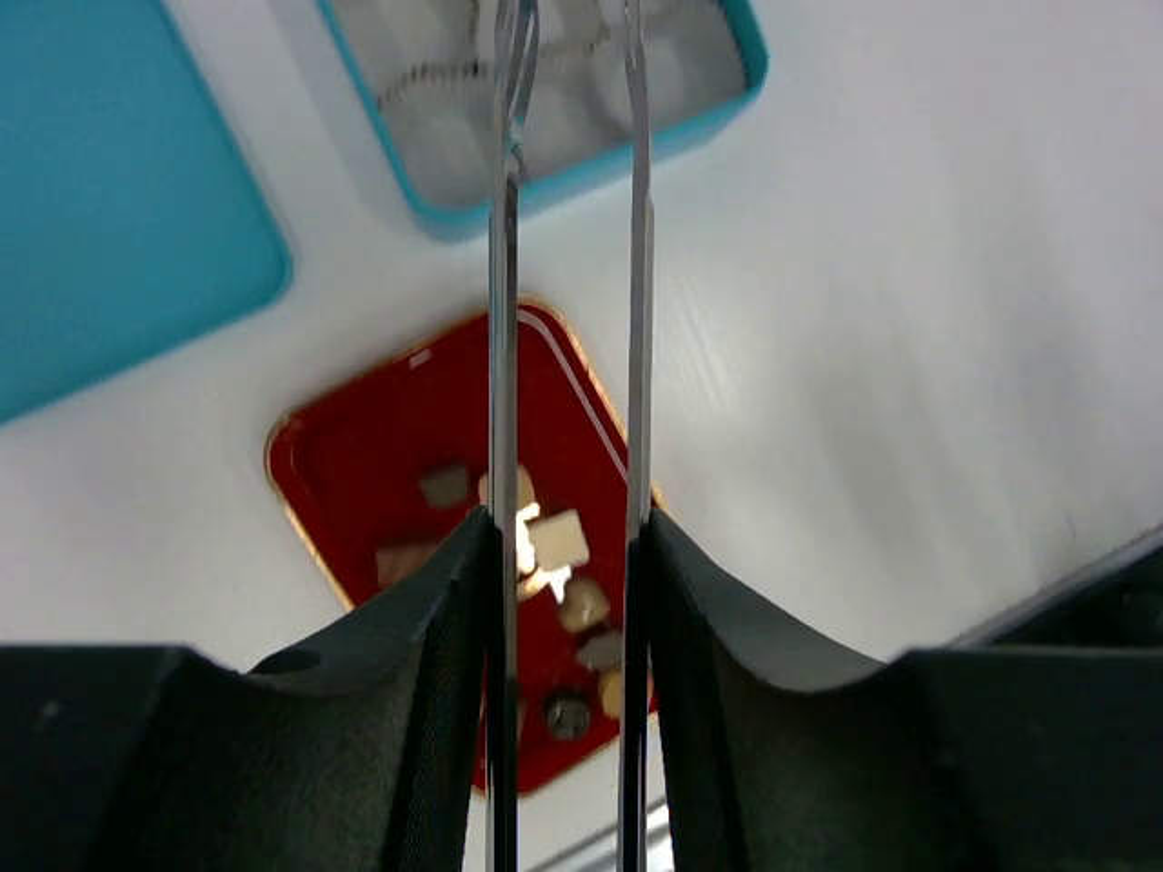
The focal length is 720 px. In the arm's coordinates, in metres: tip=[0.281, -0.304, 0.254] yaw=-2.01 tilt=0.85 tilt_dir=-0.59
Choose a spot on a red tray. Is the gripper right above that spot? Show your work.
Red tray: pixel (349, 455)
Where the gripper would land: (499, 457)
Offset right in the picture ≈ -0.077 m
Offset up in the picture ≈ 0.002 m
Picture right, in the arm's axes = (cos(yaw), sin(yaw)) = (cos(-2.01), sin(-2.01)) = (-0.425, -0.905)
Picture up, in the arm's axes = (-sin(yaw), cos(yaw)) = (0.905, -0.425)
Move = offset right × picture right + offset up × picture up = -0.077 × (-0.425, -0.905) + 0.002 × (0.905, -0.425) = (0.035, 0.069) m
Goal = tip + move = (0.281, -0.304) + (0.035, 0.069) = (0.316, -0.235) m
Distance to move = √(0.035² + 0.069²) = 0.077 m
Lined up (within 0.02 m)? 0.077 ≥ 0.02, so no
